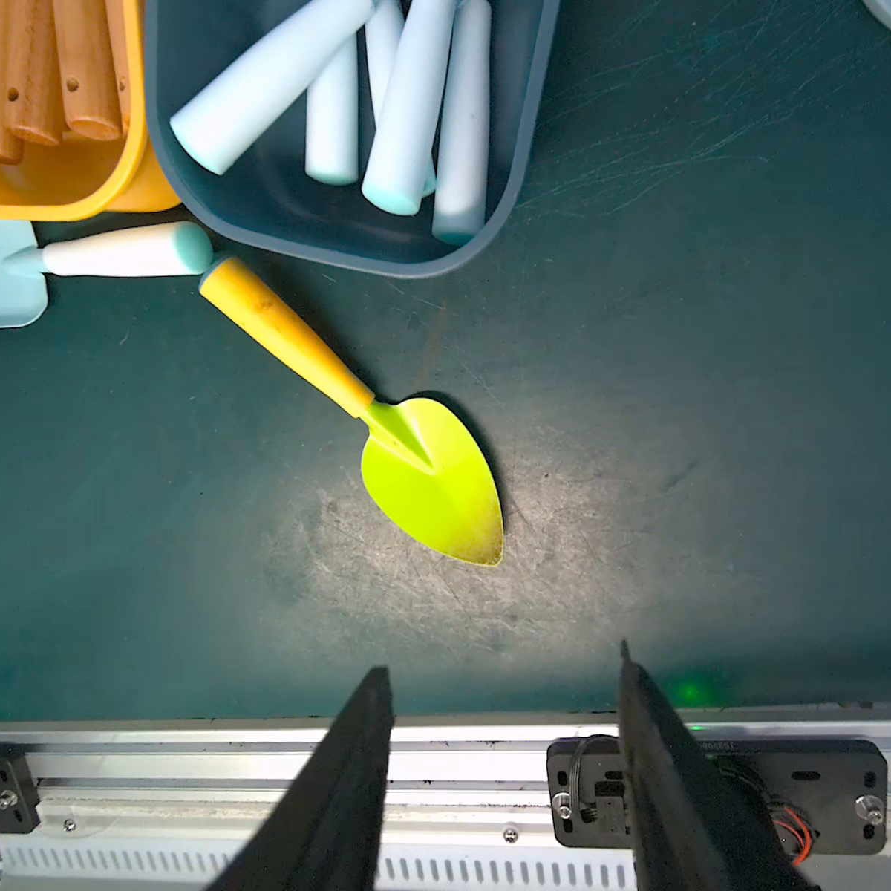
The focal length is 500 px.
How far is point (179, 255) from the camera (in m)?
0.26
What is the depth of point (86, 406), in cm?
31.8
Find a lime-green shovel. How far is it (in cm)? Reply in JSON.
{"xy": [428, 477], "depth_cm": 29.6}
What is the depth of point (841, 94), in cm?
23.8
